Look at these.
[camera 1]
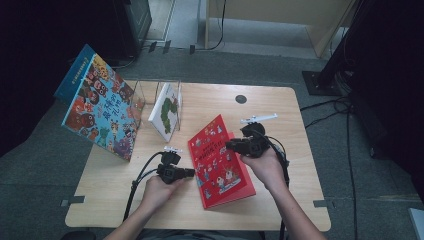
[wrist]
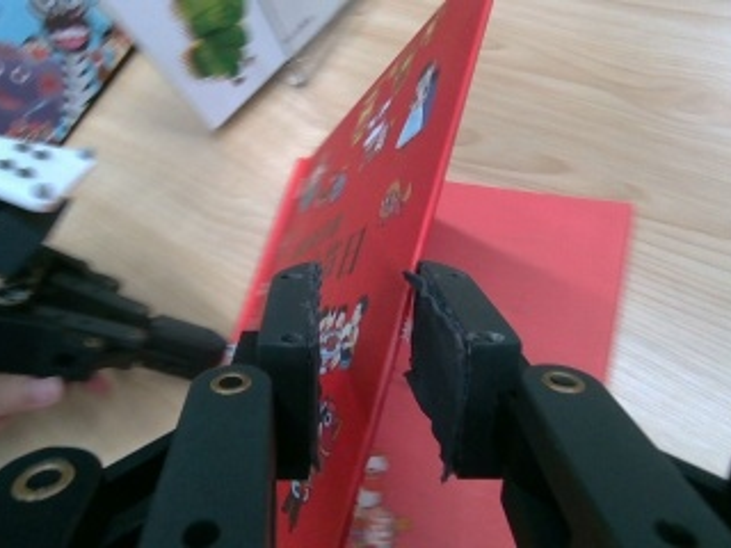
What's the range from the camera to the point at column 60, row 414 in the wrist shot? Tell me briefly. Estimated at 276 millimeters.
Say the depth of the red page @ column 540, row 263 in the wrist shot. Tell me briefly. Somewhere near 248 millimeters.
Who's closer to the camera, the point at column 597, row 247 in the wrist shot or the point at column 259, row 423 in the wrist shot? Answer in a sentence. The point at column 259, row 423 in the wrist shot sits closer.
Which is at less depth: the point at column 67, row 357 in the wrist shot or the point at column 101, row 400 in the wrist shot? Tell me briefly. the point at column 67, row 357 in the wrist shot
